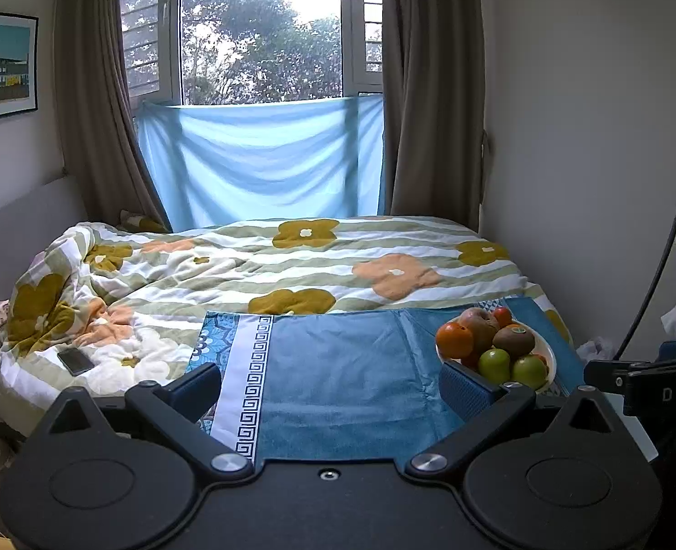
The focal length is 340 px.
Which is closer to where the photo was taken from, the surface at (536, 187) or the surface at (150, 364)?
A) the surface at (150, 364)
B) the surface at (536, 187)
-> A) the surface at (150, 364)
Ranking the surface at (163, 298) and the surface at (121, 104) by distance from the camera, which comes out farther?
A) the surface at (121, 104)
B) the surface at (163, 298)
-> A) the surface at (121, 104)
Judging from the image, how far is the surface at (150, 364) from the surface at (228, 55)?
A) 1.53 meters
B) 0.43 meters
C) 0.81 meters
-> A) 1.53 meters
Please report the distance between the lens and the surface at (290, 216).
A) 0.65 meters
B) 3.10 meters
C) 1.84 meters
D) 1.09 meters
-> C) 1.84 meters
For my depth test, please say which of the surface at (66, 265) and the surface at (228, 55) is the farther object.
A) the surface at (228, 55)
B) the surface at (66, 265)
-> A) the surface at (228, 55)
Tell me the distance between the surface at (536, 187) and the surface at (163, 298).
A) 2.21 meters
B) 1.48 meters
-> B) 1.48 meters
